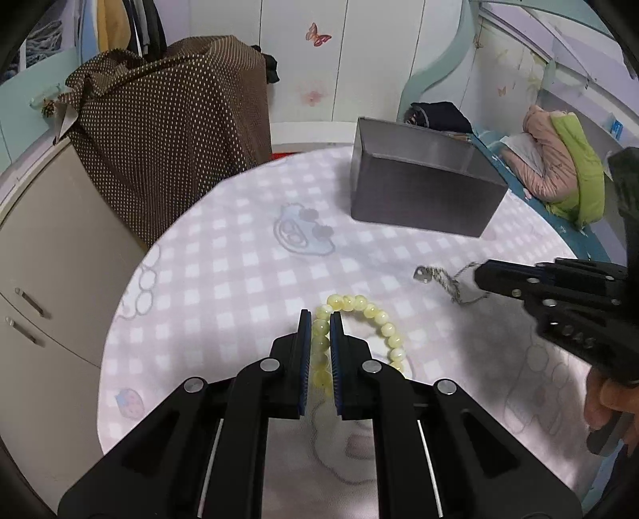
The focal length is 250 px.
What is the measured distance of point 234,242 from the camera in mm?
195

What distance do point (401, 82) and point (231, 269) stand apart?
1378 mm

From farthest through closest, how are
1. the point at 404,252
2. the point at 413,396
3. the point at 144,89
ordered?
the point at 144,89 → the point at 404,252 → the point at 413,396

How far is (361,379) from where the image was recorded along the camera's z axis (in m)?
0.08

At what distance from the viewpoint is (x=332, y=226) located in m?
0.21

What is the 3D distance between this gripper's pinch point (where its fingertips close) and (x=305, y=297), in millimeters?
38

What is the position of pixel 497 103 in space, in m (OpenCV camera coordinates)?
(1.186, -1.025, 1.061)

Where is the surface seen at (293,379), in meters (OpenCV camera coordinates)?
(-0.009, 0.041, 0.075)

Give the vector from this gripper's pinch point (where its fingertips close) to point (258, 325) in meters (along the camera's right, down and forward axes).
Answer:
(-0.040, 0.009, 0.021)

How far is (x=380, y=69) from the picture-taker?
38.28 inches

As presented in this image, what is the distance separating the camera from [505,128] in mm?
1198

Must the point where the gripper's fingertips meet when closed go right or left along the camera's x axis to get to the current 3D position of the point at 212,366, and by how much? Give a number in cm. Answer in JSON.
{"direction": "left", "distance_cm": 6.6}

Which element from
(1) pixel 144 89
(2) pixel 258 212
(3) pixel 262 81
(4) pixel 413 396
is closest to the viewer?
(4) pixel 413 396

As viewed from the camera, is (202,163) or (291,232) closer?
(291,232)

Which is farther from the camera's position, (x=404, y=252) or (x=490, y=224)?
(x=490, y=224)

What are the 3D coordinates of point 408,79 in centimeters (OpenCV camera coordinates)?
(48.0, -96.6, 101.2)

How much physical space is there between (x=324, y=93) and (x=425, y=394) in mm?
1345

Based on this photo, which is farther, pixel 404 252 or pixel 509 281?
pixel 404 252

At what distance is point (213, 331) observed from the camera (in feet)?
0.48

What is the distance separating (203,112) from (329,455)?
58.5 cm

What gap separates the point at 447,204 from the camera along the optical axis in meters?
0.19

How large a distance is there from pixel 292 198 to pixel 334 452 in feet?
0.70

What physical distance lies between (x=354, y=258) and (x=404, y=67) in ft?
4.38

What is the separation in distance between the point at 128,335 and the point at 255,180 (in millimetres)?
197

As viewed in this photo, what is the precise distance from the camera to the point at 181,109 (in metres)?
0.40

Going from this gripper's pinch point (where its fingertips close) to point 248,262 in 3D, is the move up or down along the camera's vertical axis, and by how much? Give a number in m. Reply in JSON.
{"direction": "up", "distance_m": 0.030}

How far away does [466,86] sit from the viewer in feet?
3.29
